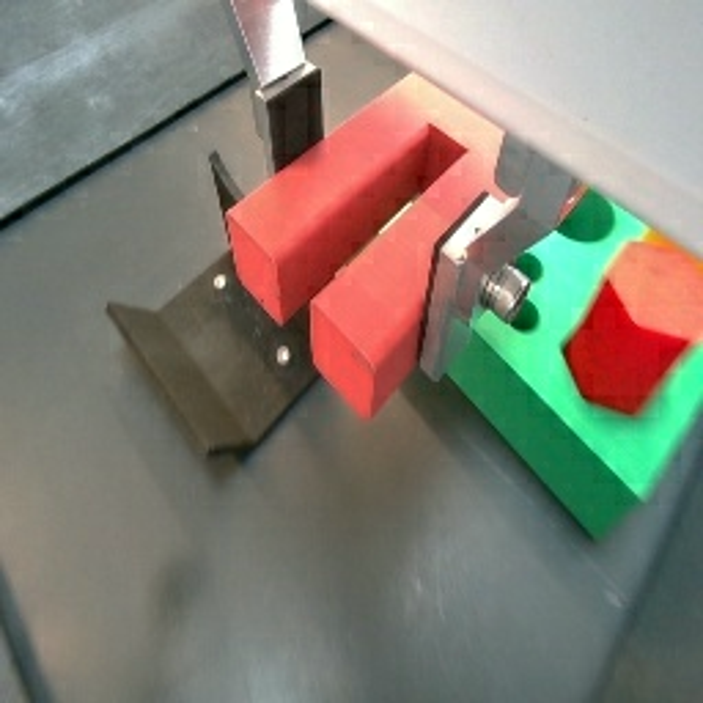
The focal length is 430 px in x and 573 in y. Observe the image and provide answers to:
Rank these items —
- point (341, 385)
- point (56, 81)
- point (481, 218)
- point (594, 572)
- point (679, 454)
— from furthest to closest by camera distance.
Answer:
1. point (56, 81)
2. point (679, 454)
3. point (594, 572)
4. point (341, 385)
5. point (481, 218)

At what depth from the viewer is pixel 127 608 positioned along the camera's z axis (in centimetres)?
24.0

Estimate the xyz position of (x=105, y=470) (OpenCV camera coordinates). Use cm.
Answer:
(-15.5, 5.8, 27.7)

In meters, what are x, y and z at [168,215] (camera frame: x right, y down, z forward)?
(-0.157, -0.092, 0.385)

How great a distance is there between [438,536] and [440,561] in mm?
11

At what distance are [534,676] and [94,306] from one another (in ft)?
1.166

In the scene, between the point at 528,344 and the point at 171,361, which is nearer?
the point at 528,344

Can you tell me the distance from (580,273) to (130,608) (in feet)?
1.030

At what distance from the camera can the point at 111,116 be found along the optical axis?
41.6 centimetres

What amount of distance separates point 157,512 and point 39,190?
0.904 feet

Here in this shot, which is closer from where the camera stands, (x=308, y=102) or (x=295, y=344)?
(x=308, y=102)

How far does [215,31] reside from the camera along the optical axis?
0.465 m

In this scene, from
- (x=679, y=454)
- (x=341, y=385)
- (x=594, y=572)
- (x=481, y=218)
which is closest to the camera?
(x=481, y=218)

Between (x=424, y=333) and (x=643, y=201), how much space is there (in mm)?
75

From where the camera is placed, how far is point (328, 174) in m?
0.151

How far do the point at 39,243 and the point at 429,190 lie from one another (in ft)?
1.226

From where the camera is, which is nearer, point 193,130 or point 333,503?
point 333,503

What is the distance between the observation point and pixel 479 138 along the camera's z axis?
0.159 meters

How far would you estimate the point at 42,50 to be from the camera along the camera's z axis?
1.285ft

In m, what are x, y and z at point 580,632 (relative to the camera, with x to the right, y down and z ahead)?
(0.128, 0.114, 0.230)

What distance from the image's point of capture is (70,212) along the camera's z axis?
39.0 cm

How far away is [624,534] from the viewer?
25.2 cm

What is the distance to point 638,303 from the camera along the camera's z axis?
201 millimetres
